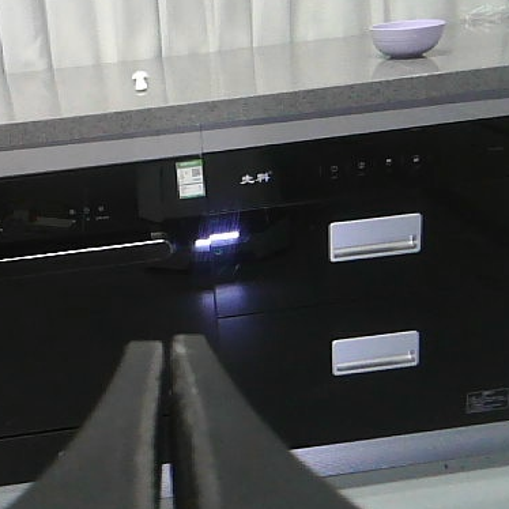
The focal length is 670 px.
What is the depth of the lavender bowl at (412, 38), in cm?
115.7
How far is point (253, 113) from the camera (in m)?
1.09
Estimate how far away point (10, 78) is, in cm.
158.2
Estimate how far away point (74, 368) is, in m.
1.23
